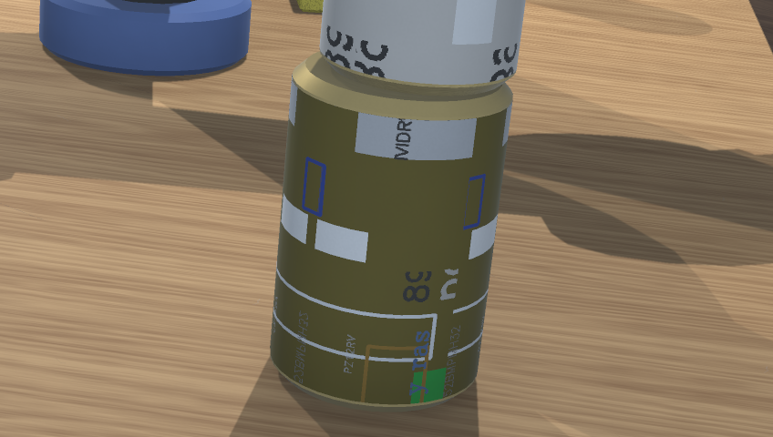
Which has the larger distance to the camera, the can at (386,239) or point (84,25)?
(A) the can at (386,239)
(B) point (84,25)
B

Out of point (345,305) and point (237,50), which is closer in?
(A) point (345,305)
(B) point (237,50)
A

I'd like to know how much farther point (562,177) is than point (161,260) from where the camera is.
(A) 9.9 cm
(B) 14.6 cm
B

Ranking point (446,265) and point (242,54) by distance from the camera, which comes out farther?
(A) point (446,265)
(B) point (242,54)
B

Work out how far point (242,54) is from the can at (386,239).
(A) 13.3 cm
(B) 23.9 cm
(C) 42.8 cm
C

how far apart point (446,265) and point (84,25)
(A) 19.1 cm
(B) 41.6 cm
B

